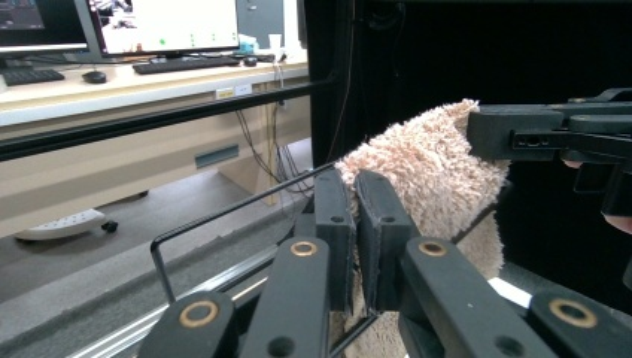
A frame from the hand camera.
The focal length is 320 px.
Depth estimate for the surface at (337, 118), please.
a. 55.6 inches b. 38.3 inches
a. 55.6 inches

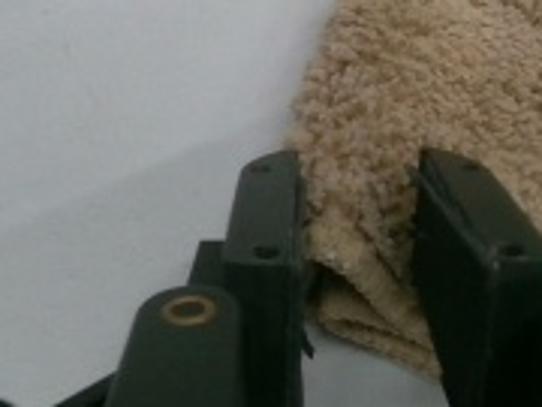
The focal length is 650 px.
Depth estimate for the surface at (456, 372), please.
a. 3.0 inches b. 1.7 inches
a. 3.0 inches

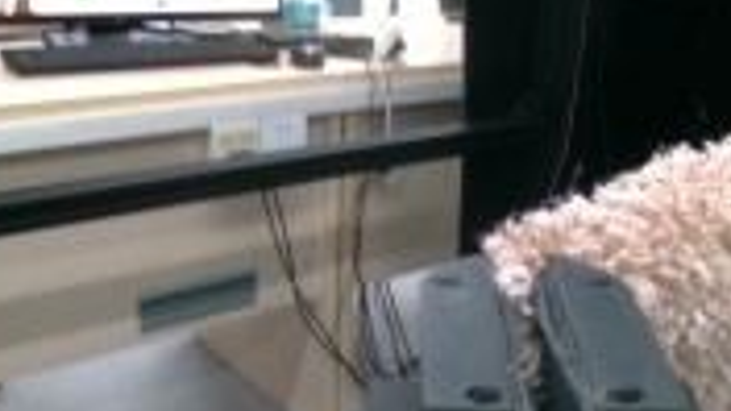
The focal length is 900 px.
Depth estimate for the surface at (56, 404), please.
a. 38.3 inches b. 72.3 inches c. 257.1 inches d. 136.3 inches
b. 72.3 inches

